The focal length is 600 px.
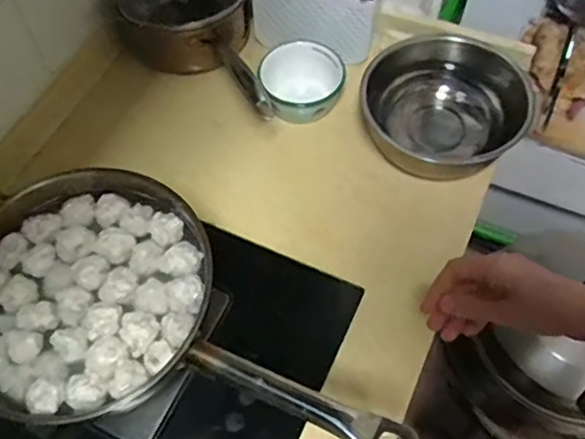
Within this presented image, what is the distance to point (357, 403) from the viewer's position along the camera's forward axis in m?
0.644

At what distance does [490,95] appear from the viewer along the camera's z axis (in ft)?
2.676

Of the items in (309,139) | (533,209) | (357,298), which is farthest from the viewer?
(533,209)

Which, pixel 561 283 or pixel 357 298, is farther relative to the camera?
pixel 357 298

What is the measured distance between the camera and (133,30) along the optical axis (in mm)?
823

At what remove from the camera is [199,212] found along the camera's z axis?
76.3 cm

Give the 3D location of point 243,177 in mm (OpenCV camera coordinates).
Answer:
(-64, -54, 772)

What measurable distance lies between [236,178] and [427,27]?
368 mm

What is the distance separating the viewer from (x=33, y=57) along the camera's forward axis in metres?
0.764

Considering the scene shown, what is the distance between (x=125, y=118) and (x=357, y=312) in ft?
1.468

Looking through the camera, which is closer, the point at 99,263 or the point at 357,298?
the point at 99,263

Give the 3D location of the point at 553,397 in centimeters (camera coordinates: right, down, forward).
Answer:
(38.9, 26.6, 90.1)

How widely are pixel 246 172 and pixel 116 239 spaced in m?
0.225

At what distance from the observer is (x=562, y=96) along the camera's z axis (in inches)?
37.49

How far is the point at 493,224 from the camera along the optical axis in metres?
1.204

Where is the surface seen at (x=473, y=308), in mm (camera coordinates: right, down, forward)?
(150, 74, 498)

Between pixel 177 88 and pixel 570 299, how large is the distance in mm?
617

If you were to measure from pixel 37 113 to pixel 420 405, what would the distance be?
101.3 cm

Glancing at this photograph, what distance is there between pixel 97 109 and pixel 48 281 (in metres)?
0.351

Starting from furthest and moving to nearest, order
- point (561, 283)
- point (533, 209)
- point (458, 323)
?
point (533, 209)
point (458, 323)
point (561, 283)

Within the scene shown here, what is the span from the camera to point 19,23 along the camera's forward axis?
0.723 meters

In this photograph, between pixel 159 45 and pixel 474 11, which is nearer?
pixel 159 45

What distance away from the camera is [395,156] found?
0.793m
